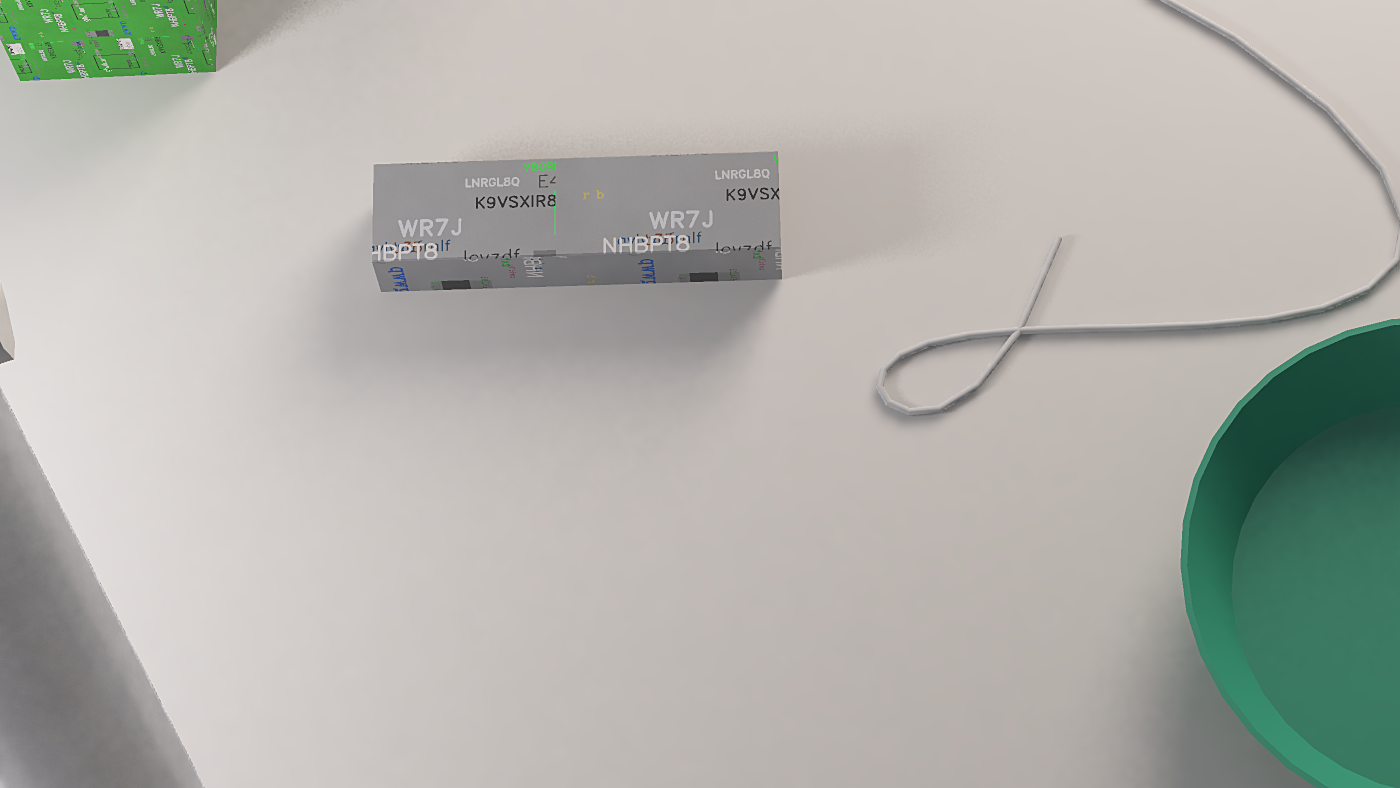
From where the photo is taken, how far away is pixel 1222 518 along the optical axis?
156.5 cm

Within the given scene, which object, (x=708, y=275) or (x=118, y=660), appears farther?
(x=708, y=275)

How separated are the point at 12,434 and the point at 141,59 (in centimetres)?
72.5

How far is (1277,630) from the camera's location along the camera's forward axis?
1.56 metres

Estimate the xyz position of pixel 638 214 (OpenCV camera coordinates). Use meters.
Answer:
(-0.029, -0.083, 1.612)

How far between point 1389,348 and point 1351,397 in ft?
0.10

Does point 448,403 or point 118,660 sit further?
point 448,403

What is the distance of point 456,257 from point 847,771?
0.30 m

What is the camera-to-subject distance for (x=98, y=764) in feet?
3.60

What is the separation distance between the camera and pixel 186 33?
5.410 feet

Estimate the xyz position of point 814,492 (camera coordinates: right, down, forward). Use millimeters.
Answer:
(53, 45, 1598)

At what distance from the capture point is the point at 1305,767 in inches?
59.20

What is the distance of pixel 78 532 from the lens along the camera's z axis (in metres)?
1.60

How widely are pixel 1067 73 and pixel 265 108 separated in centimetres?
38.8

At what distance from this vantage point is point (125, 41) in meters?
1.65

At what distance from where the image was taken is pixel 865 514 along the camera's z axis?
1.59m

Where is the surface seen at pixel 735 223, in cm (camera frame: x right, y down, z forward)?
(1.6, -7.9, 160.9)

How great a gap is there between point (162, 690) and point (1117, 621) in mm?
434

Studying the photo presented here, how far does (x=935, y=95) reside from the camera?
167.0cm

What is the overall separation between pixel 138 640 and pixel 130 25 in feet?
0.96

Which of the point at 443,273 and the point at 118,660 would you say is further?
the point at 443,273
